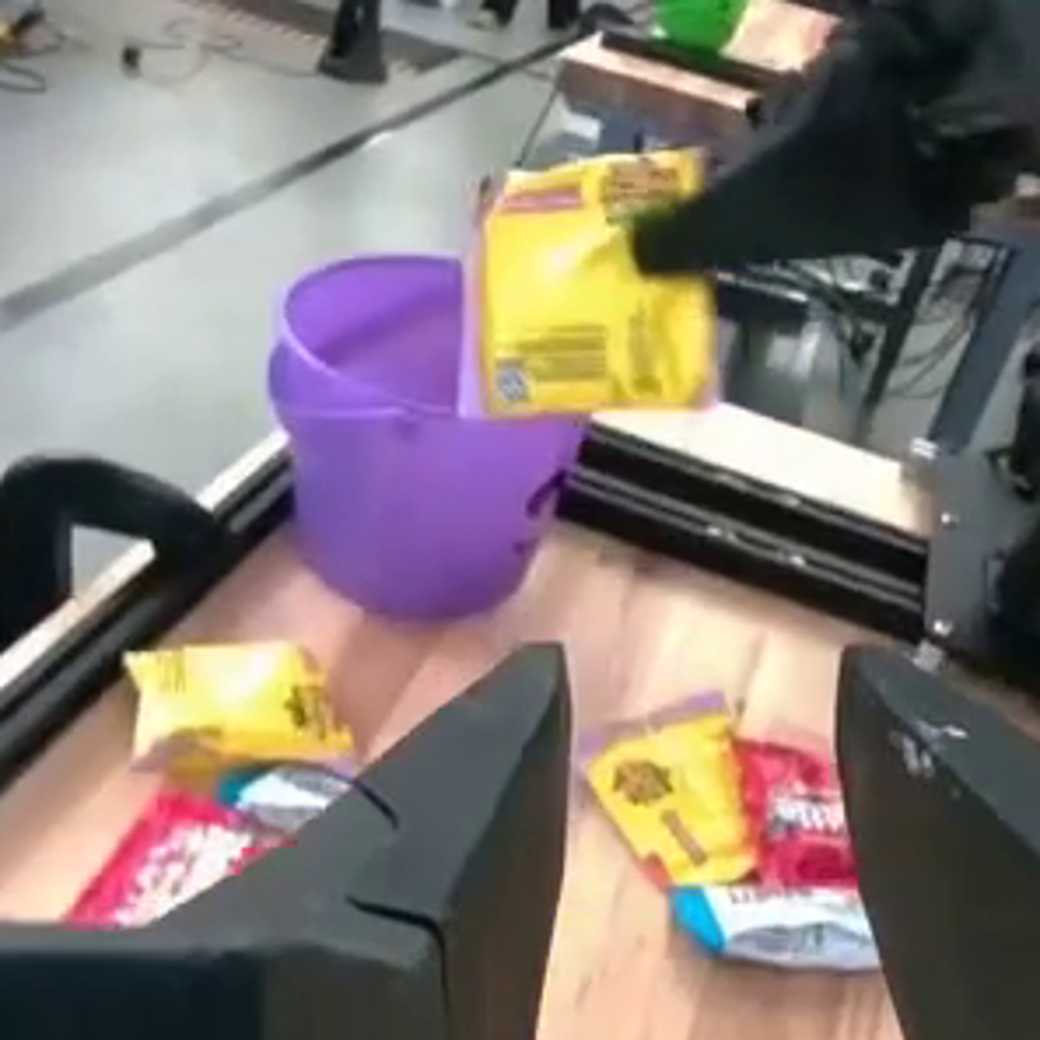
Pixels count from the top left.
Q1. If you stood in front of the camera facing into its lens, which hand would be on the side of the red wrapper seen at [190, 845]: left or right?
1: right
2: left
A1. 1

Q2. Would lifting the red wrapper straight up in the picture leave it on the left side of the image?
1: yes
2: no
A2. 1

